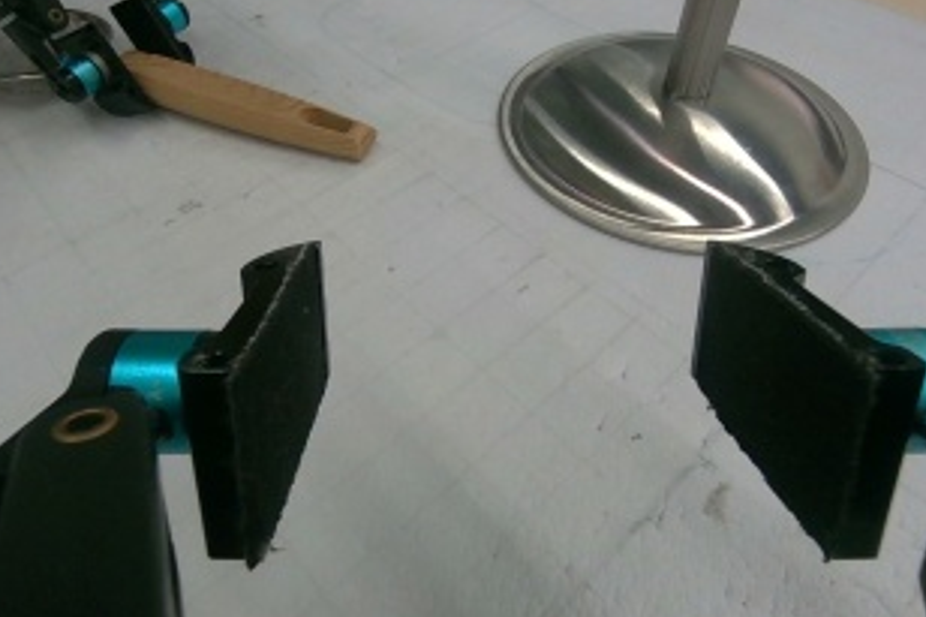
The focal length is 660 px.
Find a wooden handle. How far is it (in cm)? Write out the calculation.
Pixel: (190, 91)
Edge pixels: (239, 131), (253, 85)
Span in pixels = √((253 − 239)² + (131 − 85)²) = 48 px
Real span ≈ 2.0 cm
Depth = focal length × real span ÷ span in pixels = 660 × 2.0 ÷ 48 = 27.5 cm
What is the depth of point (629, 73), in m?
0.29
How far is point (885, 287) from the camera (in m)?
0.21
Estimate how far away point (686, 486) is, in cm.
17.0
